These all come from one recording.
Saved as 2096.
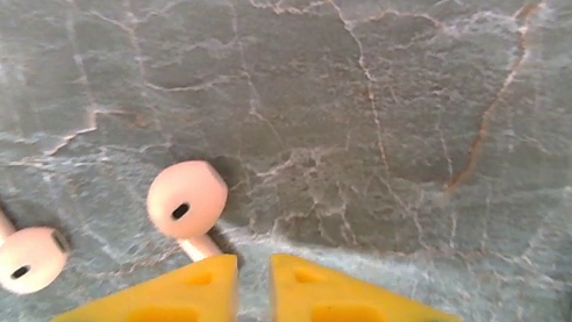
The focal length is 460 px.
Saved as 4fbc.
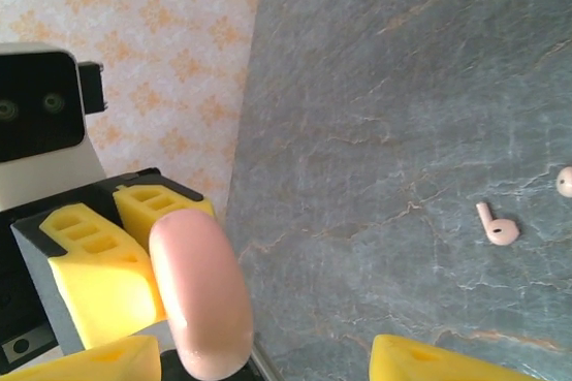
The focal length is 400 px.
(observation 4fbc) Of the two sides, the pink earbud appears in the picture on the right.
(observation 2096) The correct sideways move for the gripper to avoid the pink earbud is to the right.
